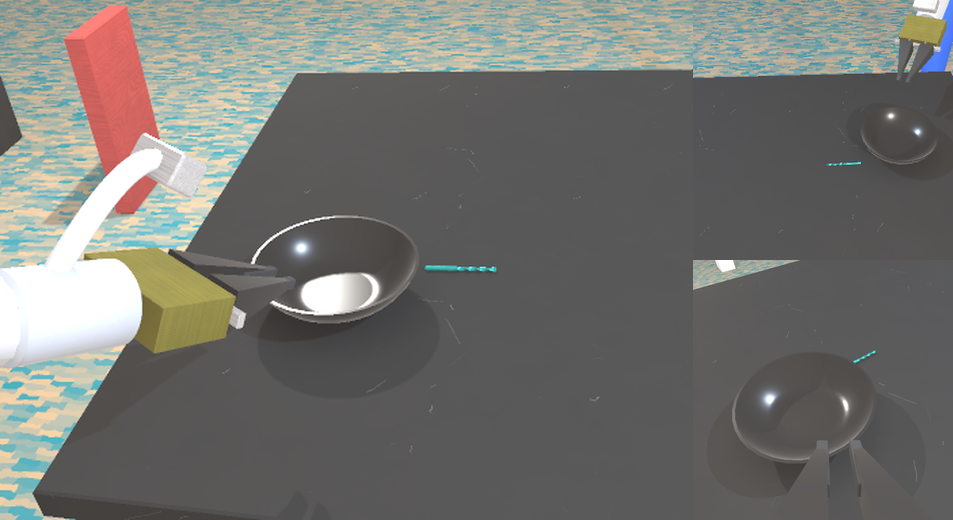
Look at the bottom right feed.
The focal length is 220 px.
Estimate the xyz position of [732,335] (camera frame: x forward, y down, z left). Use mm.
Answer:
(399, -100, 167)

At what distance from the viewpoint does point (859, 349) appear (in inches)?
13.39

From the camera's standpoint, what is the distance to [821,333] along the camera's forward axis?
0.380 meters

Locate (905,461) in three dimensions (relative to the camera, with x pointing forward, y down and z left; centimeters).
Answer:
(21.3, 7.0, -8.1)

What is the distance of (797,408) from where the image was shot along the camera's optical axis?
26.5 cm

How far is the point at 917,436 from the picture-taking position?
23.0 cm

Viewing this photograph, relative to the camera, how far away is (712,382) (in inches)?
12.42

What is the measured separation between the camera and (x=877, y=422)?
245 millimetres

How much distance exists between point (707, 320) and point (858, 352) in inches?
12.83

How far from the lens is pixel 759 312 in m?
0.452

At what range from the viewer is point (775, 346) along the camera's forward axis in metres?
0.363

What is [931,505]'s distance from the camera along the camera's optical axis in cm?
18.4

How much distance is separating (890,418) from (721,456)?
0.191m

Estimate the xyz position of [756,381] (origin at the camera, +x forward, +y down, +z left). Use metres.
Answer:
(0.263, -0.011, 0.081)
